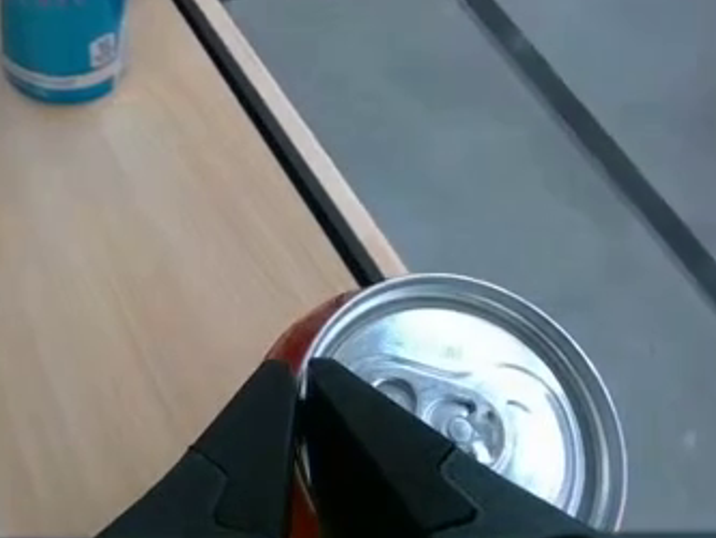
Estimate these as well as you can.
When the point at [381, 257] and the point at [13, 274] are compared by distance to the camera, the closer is the point at [13, 274].
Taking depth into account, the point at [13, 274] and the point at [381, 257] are 14.7 centimetres apart.
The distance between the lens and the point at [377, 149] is 141.4 centimetres.
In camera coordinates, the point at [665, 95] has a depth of 170.7 centimetres.
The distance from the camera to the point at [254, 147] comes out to 27.6 centimetres.
